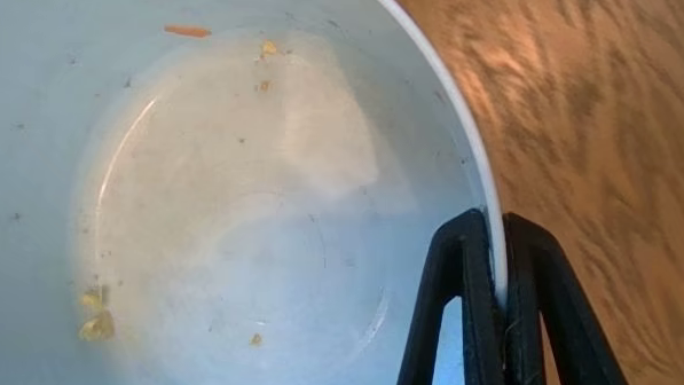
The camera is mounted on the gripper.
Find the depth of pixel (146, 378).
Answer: Approx. 18.0 centimetres
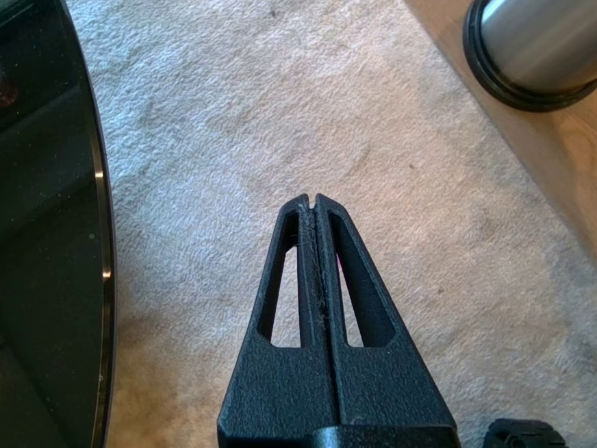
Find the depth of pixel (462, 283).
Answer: Approx. 67.1 centimetres
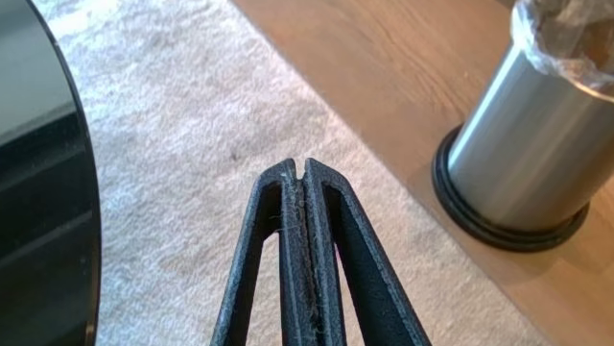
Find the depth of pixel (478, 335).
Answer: Approx. 82.6 centimetres
